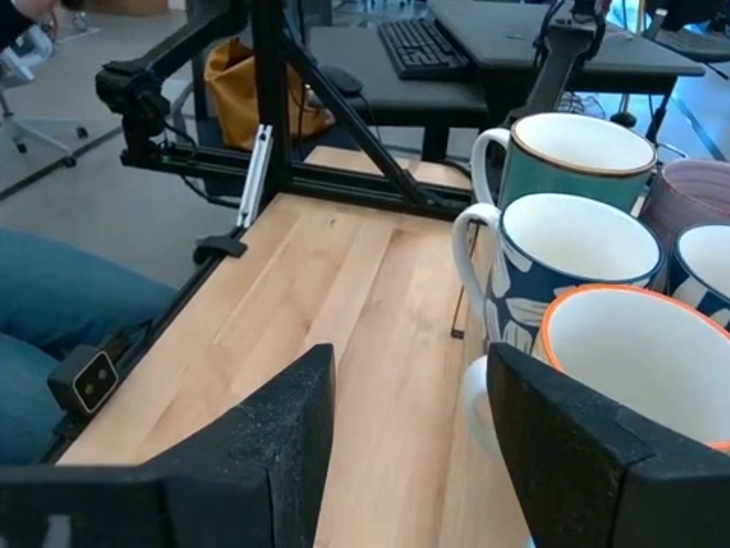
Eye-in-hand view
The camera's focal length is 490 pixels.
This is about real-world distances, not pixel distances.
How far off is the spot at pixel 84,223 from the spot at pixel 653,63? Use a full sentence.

As the crow flies, the spot at pixel 653,63 to the spot at pixel 84,223 is 2.259 meters.

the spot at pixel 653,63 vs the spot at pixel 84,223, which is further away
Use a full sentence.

Of the spot at pixel 653,63 and the spot at pixel 84,223, the more distant from the viewpoint is the spot at pixel 84,223.

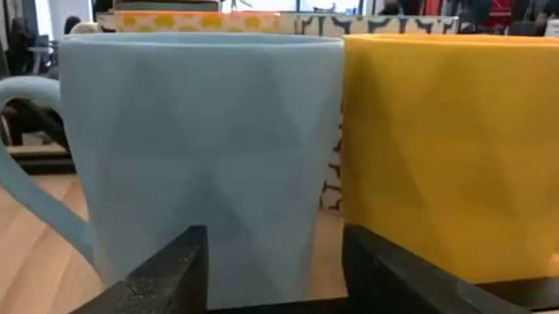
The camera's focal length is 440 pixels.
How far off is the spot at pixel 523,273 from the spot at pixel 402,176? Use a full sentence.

As the crow flies, the spot at pixel 402,176 to the spot at pixel 523,273 is 0.051 meters.

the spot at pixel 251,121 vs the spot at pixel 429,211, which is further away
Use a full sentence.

Of the spot at pixel 251,121 and the spot at pixel 429,211, the more distant from the viewpoint is the spot at pixel 429,211.

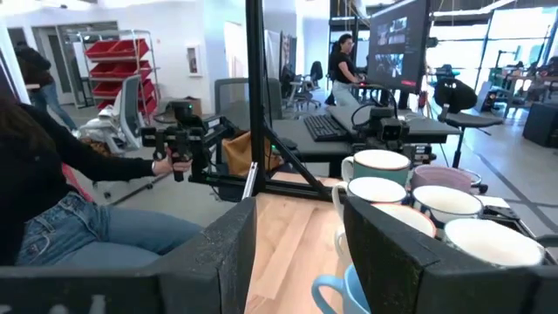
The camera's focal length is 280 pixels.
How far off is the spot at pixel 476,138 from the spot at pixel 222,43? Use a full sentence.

As the crow flies, the spot at pixel 222,43 to the spot at pixel 476,138 is 5.145 meters.

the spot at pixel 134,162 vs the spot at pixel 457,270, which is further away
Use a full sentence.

Of the spot at pixel 134,162 and the spot at pixel 457,270, the more distant from the viewpoint is the spot at pixel 134,162.

